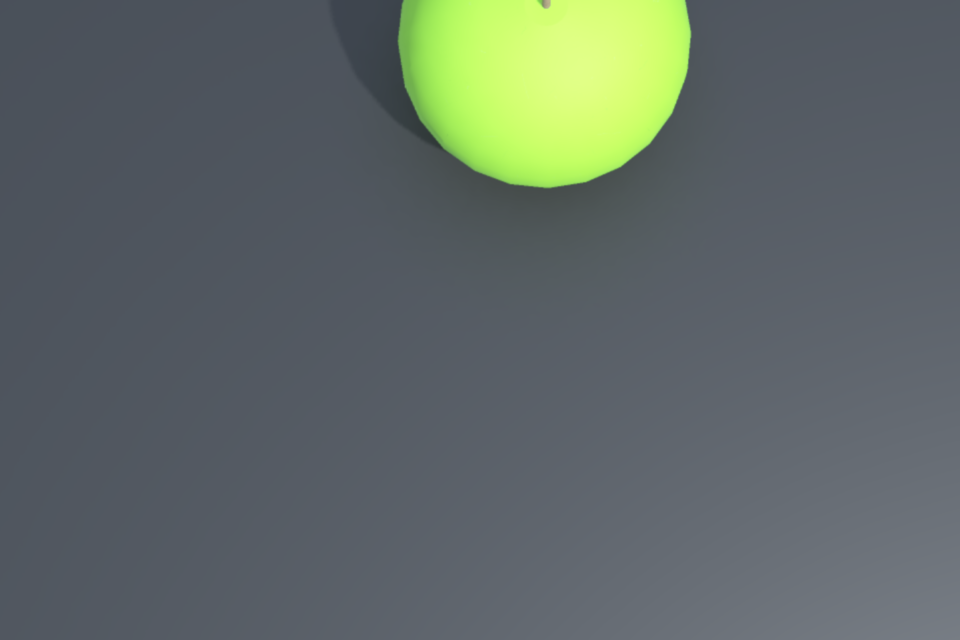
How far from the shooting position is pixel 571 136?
0.79 m

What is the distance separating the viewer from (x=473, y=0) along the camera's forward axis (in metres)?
0.78

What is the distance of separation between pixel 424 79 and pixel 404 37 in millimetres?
15

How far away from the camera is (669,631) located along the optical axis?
827 millimetres

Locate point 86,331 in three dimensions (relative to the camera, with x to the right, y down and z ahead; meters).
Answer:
(-0.114, 0.003, 0.842)

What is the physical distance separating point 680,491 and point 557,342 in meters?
0.06

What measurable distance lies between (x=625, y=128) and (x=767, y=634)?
5.97 inches

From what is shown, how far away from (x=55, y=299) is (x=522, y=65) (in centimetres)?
16.2

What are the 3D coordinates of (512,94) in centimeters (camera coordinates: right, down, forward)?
(0.9, -6.1, 78.2)

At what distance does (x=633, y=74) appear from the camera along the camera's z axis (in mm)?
787

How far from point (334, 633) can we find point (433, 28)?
17.5 centimetres

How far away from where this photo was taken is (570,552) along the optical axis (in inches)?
32.70

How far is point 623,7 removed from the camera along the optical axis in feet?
2.57

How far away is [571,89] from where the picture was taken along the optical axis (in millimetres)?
781

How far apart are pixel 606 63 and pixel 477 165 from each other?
5.1 cm

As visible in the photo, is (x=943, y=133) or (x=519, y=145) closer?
(x=519, y=145)

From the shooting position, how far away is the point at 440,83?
0.79 m

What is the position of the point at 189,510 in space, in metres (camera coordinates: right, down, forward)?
(-0.084, 0.055, 0.833)

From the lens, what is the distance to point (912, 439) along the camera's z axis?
83.5 cm
